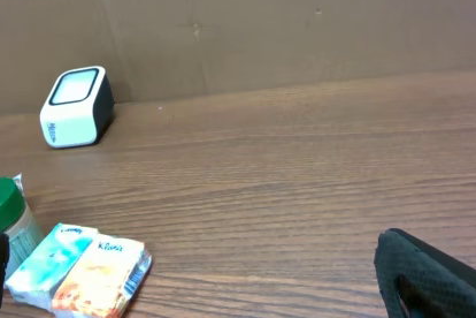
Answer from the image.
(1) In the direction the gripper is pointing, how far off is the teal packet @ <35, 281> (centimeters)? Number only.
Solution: 14.8
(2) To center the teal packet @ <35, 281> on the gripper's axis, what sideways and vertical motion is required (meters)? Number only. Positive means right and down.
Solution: (-0.138, 0.188)
